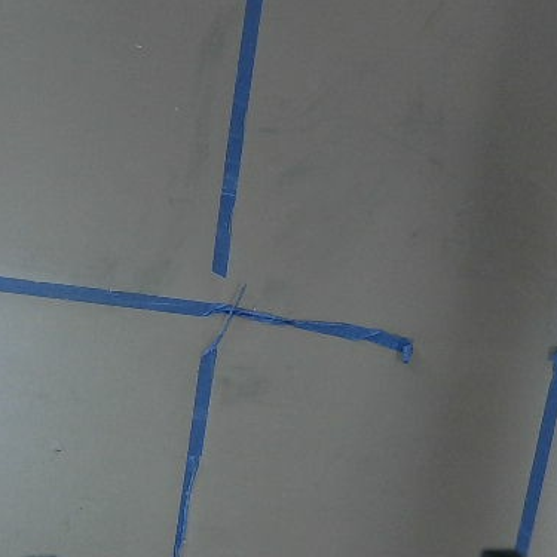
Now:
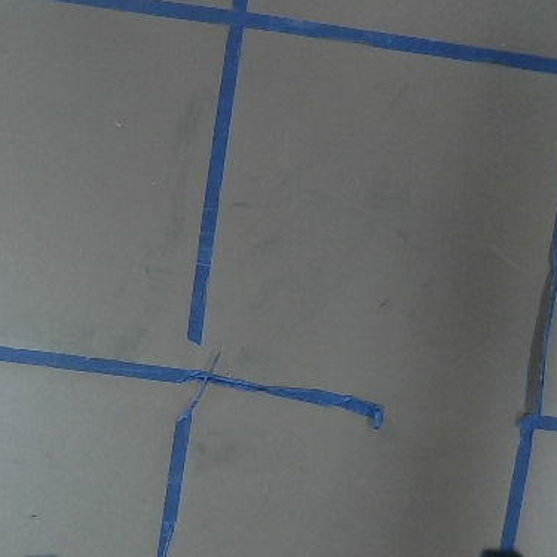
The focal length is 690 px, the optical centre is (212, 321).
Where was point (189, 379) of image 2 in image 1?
[214, 312]
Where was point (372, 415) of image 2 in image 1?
[401, 349]
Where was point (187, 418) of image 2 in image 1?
[213, 352]
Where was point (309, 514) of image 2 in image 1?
[336, 449]
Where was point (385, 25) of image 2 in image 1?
out of view
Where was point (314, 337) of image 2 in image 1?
[342, 269]
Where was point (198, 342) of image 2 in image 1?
[223, 274]
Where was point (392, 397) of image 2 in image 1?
[422, 330]
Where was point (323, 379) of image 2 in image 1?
[351, 312]
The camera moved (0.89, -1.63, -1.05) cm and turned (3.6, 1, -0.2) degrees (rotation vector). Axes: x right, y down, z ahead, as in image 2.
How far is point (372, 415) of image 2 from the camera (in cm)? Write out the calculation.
Match in image 1: (401, 349)
Lens distortion: small
With the camera's turn undone = (401, 349) rotated by (-3.6, -1, 0.2) degrees = (389, 393)
Shift in y = 393 - 415 = -22 px
Pixels from centre = 393 - 321 = 72 px
Depth = (focal length * move down - pixels from centre * move ahead) / shift = (690 * (-1.63) - 72 * (-1.05)) / (-22) = (-1124.7 - (-75.6)) / (-22) = -1049.1 / (-22) = 47.7 cm
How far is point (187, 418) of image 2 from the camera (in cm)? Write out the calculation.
Match in image 1: (213, 352)
Lens distortion: small
With the camera's turn undone = (213, 352) rotated by (-3.6, -1, 0.2) degrees = (201, 396)
Shift in y = 396 - 418 = -22 px
Pixels from centre = 396 - 321 = 75 px
Depth = (focal length * move down - pixels from centre * move ahead) / shift = (690 * (-1.63) - 75 * (-1.05)) / (-22) = (-1124.7 - (-78.75)) / (-22) = -1045.95 / (-22) = 47.5 cm
